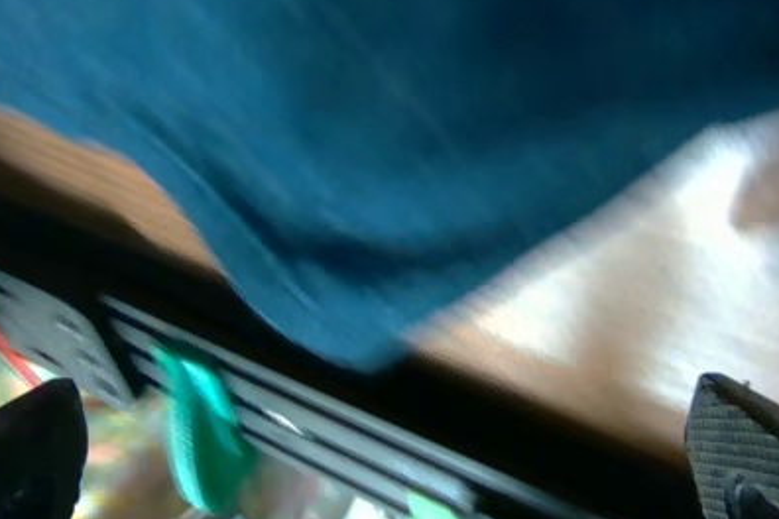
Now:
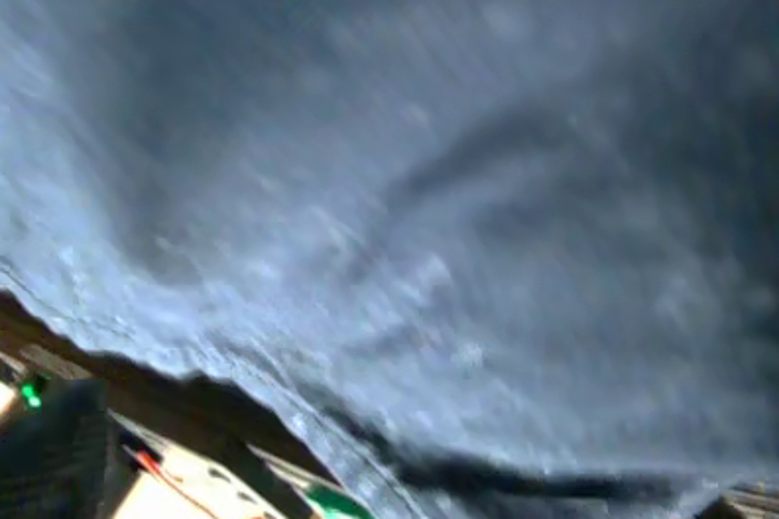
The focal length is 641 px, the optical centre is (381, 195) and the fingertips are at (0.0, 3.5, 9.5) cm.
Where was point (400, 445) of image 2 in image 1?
[286, 229]
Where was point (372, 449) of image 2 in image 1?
[260, 234]
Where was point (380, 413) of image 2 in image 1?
[274, 196]
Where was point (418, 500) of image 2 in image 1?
[293, 271]
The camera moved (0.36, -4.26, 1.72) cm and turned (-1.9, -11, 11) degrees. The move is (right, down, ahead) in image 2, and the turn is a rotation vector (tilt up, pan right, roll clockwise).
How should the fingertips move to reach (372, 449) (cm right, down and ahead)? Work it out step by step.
In image 1: (260, 234)
Lens distortion: small
Without the rotation = (260, 234) rotated by (1.9, 11, -11) degrees = (391, 223)
Disparity in y = 223 - 449 = -226 px
Pixels from centre = 223 - 195 = 28 px
Depth = (focal length · move down - pixels from centre · move ahead) / disparity = (641 · (-4.26) - 28 · 1.72) / (-226) = (-2730.66 - 48.16) / (-226) = -2778.82 / (-226) = 12.3 cm
Right of the camera = (x - centre x) · depth / focal length = (372 - 381) · 12.3 / 641 = -0.2 cm
Down from the camera = (y - centre y) · depth / focal length = (449 - 195) · 12.3 / 641 = 4.9 cm
Offset = (right, down, depth) - fingertips = (-0.2, 4.9, 12.3) - (0.0, 3.5, 9.5) = (-0.2, 1.4, 2.8) cm
Would the fingertips close on that exact spot? no
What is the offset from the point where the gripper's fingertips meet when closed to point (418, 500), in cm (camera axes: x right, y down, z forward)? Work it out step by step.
In image 1: (293, 271)
Lens distortion: small
Without the rotation = (293, 271) rotated by (1.9, 11, -11) degrees = (430, 253)
Disparity in y = 253 - 500 = -247 px
Pixels from centre = 253 - 195 = 58 px
Depth = (focal length · move down - pixels from centre · move ahead) / disparity = (641 · (-4.26) - 58 · 1.72) / (-247) = (-2730.66 - 99.76) / (-247) = -2830.42 / (-247) = 11.5 cm
Right of the camera = (x - centre x) · depth / focal length = (418 - 381) · 11.5 / 641 = 0.7 cm
Down from the camera = (y - centre y) · depth / focal length = (500 - 195) · 11.5 / 641 = 5.5 cm
Offset = (right, down, depth) - fingertips = (0.7, 5.5, 11.5) - (0.0, 3.5, 9.5) = (0.7, 2.0, 2.0) cm
Would the fingertips close on that exact spot? no
